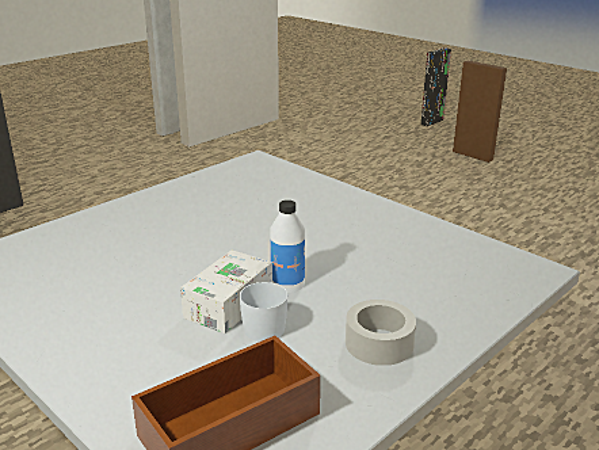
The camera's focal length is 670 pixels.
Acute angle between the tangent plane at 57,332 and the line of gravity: 90°
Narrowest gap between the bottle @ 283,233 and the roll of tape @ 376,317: 147 mm
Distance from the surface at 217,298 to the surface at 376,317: 259 mm
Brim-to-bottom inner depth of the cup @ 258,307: 65 mm
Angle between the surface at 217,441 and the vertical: 0°
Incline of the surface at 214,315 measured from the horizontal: 90°
